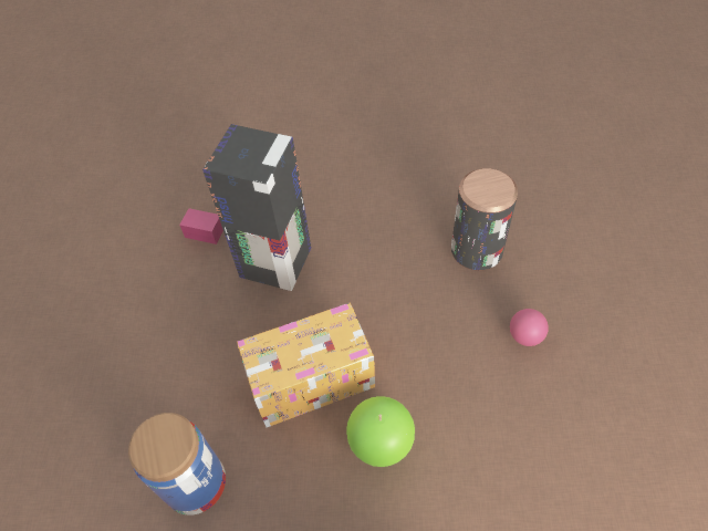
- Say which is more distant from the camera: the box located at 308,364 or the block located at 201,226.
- The block
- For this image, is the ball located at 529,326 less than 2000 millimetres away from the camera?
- Yes
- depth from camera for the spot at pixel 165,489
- 572 millimetres
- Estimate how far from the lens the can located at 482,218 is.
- 717 millimetres
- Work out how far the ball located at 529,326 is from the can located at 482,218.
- 131 millimetres
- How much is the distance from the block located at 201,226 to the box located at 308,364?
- 275 millimetres
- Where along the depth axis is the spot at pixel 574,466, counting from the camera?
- 661 millimetres
